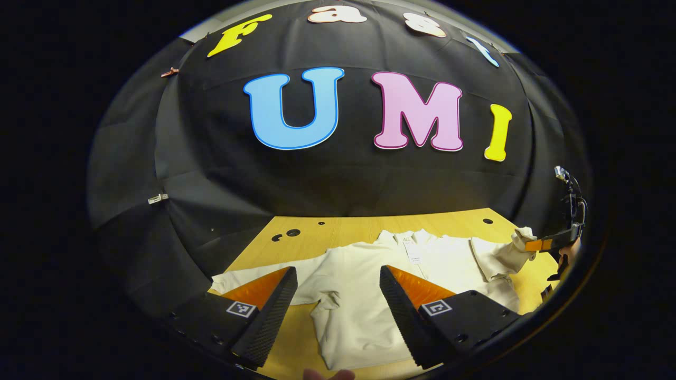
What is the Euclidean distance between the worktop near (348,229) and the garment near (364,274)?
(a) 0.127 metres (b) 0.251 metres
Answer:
(b) 0.251 metres
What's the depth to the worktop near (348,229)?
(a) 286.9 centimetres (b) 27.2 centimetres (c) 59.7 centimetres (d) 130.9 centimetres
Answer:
(c) 59.7 centimetres
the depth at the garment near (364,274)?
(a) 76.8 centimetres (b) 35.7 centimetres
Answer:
(b) 35.7 centimetres
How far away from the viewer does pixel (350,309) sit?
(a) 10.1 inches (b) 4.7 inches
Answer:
(a) 10.1 inches
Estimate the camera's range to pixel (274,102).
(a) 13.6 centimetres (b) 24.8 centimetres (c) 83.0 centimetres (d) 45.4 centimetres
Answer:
(d) 45.4 centimetres
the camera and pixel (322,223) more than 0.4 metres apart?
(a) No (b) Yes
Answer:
(b) Yes
